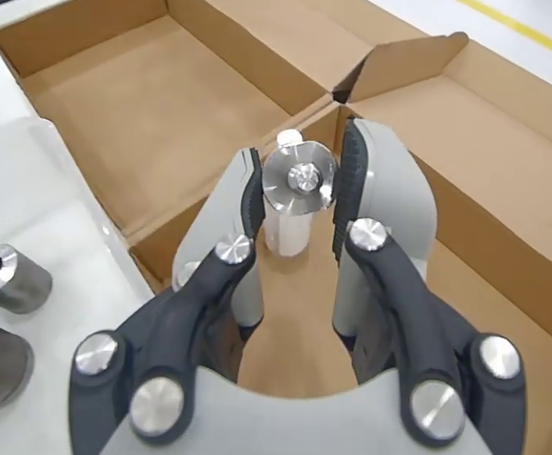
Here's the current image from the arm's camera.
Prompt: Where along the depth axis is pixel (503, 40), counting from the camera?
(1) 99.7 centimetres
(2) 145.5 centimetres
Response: 2

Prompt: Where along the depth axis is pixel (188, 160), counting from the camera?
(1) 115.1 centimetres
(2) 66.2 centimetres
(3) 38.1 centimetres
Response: 3

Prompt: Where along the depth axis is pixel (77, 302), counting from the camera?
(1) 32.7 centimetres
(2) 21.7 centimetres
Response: 1

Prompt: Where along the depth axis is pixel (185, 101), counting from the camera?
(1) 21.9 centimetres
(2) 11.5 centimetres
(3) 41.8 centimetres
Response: 3

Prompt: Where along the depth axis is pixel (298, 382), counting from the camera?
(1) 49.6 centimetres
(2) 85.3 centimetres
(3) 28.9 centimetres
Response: 3

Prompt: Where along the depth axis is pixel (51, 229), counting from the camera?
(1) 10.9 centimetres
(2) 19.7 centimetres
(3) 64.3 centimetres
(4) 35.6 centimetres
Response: 4

